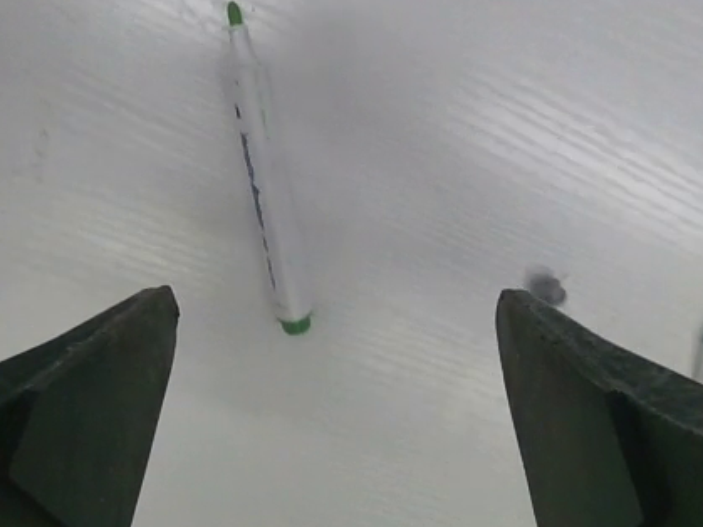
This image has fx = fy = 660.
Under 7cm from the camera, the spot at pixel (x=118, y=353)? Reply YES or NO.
NO
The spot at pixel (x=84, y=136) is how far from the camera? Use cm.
21.3cm
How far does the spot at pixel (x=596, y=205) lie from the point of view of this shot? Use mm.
236mm
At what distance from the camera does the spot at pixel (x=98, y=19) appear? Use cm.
20.2cm
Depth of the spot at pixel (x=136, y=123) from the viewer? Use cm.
21.3cm
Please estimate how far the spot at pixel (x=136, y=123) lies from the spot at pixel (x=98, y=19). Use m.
0.034m
